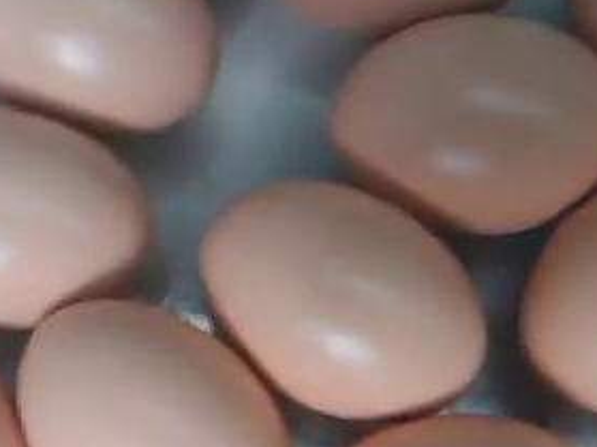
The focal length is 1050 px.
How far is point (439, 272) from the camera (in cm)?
18.9
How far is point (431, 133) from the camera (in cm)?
19.4
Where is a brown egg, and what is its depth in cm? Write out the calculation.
Pixel: (482, 118)
Edges: (428, 214), (534, 23)
Apparent size = √((534 − 428)² + (214 − 23)²) = 218 px
Actual size ≈ 4.0 cm
Distance from the camera = focal length × actual size / apparent size = 1050 × 4.0 / 218 = 19.3 cm
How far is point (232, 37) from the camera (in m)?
0.236
